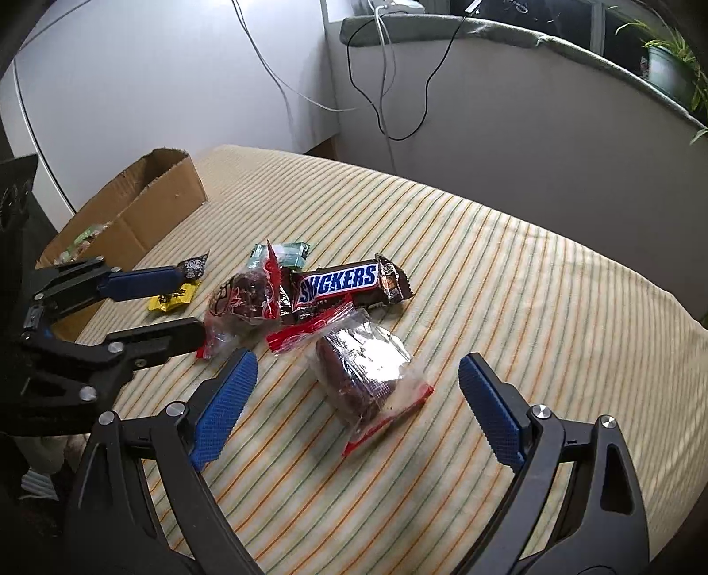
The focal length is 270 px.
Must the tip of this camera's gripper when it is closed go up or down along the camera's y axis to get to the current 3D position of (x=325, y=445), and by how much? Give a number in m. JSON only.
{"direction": "down", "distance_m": 0.050}

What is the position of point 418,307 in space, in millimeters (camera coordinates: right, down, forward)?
(40, 18, 168)

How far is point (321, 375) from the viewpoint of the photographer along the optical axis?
0.392 feet

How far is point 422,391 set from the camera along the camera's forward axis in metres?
0.12

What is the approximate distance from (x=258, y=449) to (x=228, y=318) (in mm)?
78

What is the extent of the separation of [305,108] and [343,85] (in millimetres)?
111

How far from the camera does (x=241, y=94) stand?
395 mm

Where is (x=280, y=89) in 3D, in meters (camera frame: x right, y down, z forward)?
(-0.157, -0.399, 0.456)

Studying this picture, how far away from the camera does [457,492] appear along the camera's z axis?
0.318ft

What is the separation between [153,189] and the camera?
21.0cm

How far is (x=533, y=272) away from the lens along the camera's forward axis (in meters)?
0.17

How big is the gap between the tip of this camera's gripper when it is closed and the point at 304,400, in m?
0.04

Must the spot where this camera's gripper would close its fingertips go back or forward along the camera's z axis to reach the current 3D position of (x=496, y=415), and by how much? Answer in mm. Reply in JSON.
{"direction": "back", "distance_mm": 56}

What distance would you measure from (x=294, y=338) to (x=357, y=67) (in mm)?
609

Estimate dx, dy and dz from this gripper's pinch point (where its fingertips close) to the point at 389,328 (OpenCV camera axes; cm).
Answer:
(1.9, -0.7, 3.2)

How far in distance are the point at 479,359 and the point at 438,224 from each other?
0.14 m

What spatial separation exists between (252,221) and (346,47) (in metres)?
0.52

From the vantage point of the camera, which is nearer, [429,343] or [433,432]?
[433,432]

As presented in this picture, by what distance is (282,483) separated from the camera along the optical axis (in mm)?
108

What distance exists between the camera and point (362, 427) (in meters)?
0.11

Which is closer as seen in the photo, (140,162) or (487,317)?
(487,317)

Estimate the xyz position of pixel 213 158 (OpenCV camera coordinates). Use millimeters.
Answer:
(-228, -194, 364)

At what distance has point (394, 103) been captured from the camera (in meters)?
0.51

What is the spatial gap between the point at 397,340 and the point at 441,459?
0.07 meters

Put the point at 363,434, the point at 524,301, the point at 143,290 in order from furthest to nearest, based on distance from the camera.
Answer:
the point at 524,301, the point at 143,290, the point at 363,434

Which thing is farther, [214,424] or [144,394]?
[144,394]

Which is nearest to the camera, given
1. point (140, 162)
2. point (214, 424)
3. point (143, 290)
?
point (214, 424)
